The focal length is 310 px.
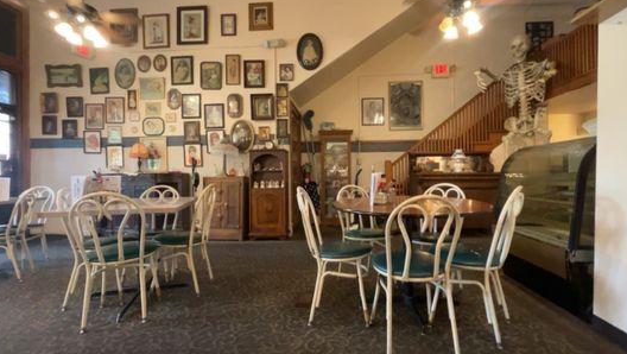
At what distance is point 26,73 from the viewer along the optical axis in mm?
5735

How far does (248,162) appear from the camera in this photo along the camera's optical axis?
18.0ft

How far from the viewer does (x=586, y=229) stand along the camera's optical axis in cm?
240

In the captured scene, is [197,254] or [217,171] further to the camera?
[217,171]

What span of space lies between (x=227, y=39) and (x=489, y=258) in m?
5.28

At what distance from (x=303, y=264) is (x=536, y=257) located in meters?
2.43

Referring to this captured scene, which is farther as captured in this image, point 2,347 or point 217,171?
point 217,171

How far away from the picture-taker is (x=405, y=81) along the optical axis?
6.71 metres

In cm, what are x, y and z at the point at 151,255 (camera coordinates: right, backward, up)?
(-135, -266, -66)

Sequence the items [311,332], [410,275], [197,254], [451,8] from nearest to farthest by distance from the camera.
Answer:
[410,275]
[311,332]
[451,8]
[197,254]

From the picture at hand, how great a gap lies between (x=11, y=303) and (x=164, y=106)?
362cm

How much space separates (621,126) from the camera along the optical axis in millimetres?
1897

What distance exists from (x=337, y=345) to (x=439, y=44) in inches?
262

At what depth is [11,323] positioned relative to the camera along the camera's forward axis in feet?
8.11

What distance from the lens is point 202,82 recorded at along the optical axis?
18.1 ft

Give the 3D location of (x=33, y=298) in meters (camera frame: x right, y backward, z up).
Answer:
(-2.54, -2.95, -1.11)

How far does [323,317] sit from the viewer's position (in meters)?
2.39

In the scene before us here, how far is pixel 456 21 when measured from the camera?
3.51 metres

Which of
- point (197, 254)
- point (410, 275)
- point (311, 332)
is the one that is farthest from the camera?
point (197, 254)

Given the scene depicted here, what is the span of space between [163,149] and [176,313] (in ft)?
12.5

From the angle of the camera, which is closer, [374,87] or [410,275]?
[410,275]

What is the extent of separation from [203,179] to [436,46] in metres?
5.58

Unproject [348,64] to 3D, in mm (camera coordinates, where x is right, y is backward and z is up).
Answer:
(732, -6280, 2310)
